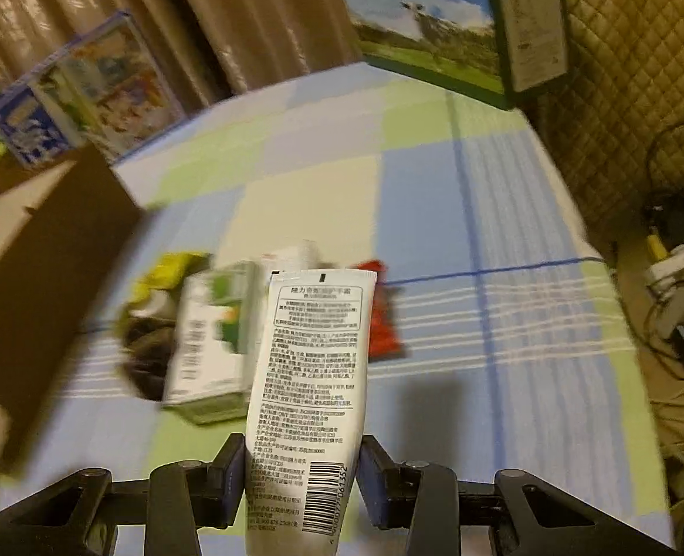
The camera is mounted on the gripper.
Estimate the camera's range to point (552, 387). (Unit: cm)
Depth: 22.1 cm.
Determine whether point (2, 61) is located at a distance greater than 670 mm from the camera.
Yes.
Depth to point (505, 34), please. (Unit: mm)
It's 362 mm away.
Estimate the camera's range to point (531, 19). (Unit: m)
It's 0.362 m away.
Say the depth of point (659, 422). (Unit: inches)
Its depth is about 17.8 in.
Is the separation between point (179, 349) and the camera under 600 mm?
Yes.
